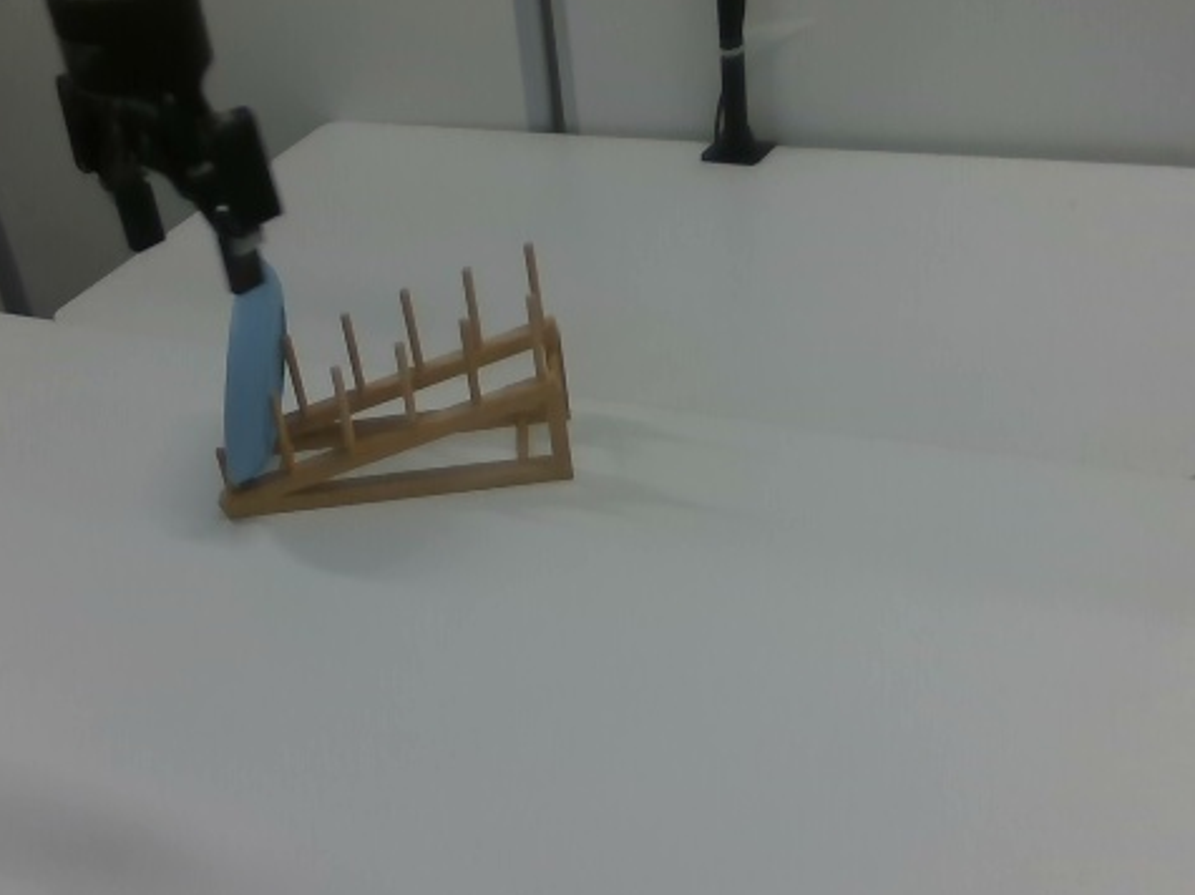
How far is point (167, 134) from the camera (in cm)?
79.1
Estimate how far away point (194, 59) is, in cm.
77.5
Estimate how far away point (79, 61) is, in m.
0.76
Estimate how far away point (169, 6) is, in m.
0.75
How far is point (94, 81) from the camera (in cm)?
76.5
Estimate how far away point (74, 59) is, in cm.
76.3
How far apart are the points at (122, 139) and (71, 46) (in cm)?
6.4
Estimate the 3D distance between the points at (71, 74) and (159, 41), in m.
0.05
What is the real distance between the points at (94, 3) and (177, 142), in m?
0.08
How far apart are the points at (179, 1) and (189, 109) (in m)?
0.05
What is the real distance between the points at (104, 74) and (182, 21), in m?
0.05
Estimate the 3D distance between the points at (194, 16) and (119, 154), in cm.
9.5
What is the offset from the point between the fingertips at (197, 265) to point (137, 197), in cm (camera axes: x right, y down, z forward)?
-3.6, -4.0, 0.8
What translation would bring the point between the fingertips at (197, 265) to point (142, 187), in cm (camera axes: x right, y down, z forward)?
-3.3, -4.6, 0.9
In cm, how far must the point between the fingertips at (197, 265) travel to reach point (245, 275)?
5.8
